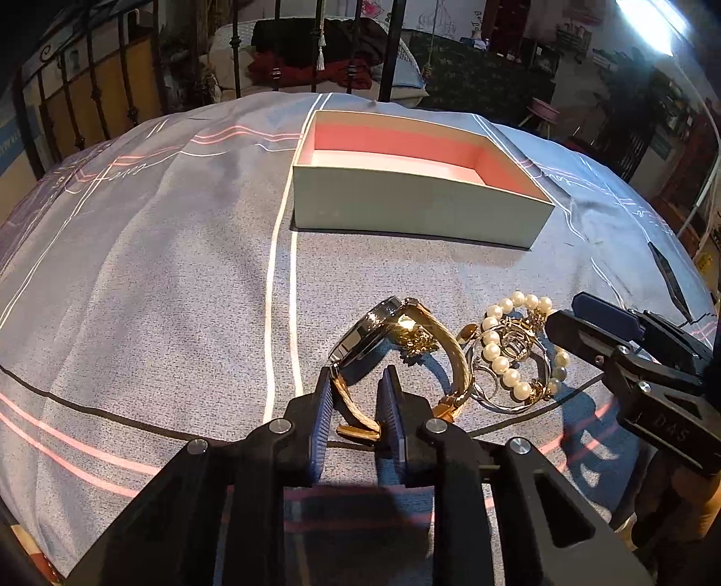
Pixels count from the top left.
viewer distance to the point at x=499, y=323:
14.9 centimeters
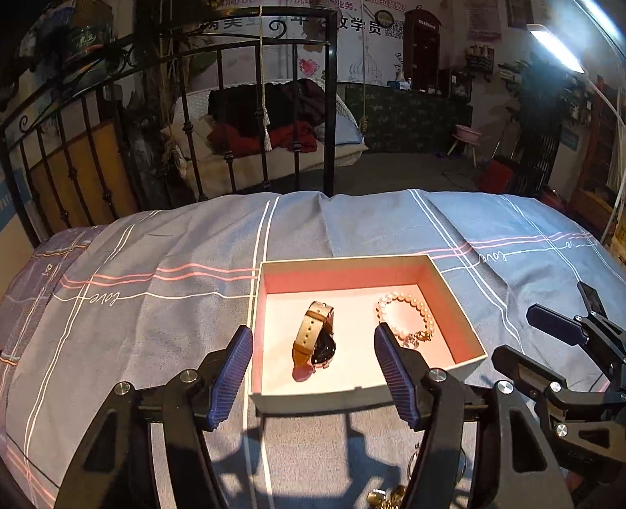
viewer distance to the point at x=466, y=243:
35.6 centimeters
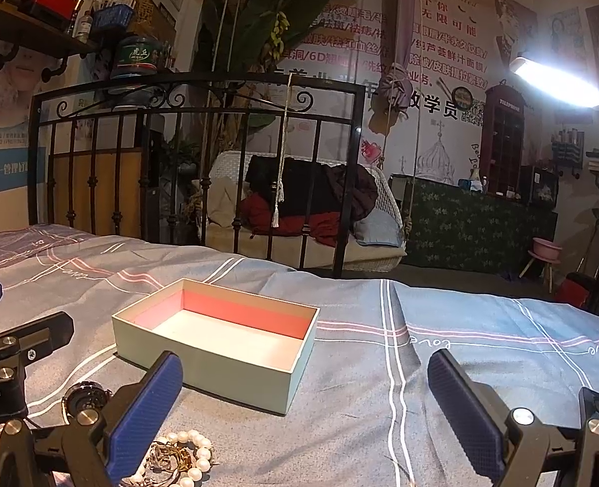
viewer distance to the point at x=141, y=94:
122.8 centimeters
